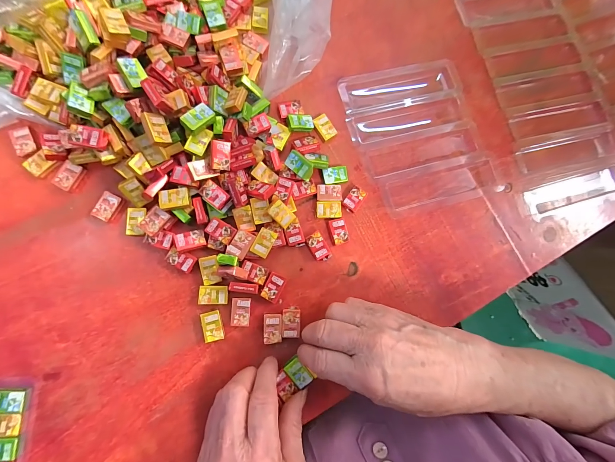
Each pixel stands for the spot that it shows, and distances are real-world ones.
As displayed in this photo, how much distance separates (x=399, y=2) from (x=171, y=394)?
0.478 metres

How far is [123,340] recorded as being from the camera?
24.5 cm

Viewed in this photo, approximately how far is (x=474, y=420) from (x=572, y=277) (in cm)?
77.2

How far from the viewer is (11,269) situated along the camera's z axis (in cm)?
24.2

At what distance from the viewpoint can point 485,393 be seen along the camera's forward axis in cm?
19.9

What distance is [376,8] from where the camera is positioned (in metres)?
0.320

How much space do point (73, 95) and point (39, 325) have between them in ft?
0.640

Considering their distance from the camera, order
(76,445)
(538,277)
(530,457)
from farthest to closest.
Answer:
(538,277)
(76,445)
(530,457)

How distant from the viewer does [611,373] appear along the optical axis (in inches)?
44.79

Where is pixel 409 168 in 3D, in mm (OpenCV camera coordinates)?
(111, -68, 299)

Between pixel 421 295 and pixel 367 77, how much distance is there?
0.242 metres

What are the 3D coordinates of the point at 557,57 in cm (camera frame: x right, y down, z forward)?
(30.4, -21.0, 33.4)

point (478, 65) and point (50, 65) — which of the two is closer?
point (50, 65)

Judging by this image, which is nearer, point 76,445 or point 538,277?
point 76,445

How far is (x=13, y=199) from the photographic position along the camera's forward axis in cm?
25.0

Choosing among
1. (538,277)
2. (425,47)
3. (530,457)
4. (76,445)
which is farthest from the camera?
(538,277)

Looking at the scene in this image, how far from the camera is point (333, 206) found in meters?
0.276

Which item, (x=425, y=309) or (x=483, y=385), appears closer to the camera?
(x=483, y=385)

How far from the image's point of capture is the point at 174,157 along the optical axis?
0.251 meters

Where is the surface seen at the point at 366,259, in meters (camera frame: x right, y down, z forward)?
(0.060, 0.029, 0.280)

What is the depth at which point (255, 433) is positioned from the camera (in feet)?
0.630

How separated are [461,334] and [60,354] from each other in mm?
336

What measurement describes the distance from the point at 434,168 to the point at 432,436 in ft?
0.826
